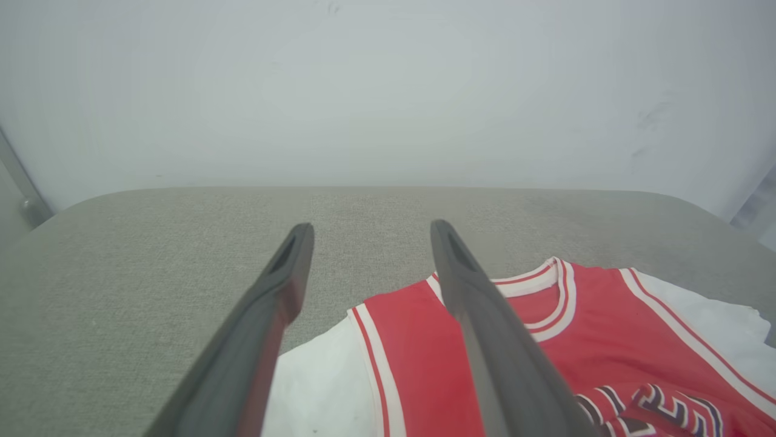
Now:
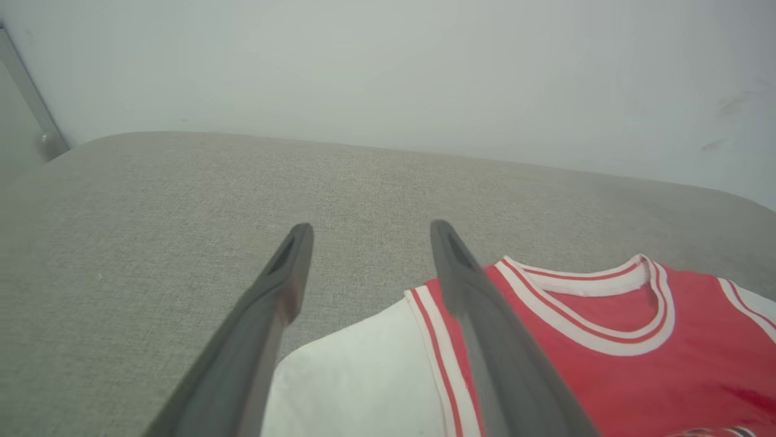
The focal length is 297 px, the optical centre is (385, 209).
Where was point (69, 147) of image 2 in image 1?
[52, 212]
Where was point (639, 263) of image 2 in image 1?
[552, 265]
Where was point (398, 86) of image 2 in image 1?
[353, 130]
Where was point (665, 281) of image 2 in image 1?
[572, 278]
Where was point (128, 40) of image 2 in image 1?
[104, 110]
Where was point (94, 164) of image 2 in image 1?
[80, 227]
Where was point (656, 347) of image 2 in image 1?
[557, 333]
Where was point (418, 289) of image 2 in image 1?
[358, 307]
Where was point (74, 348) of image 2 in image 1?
[77, 382]
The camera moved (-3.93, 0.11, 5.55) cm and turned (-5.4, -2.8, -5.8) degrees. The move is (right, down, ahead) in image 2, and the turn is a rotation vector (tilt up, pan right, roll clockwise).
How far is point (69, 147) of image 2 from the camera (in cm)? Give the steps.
In image 1: (52, 212)
Lens distortion: too large to triangulate
Estimated depth ≈ 60.7 cm
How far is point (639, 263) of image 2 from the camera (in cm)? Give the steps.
In image 1: (552, 265)
Lens distortion: too large to triangulate
Estimated depth ≈ 26.8 cm
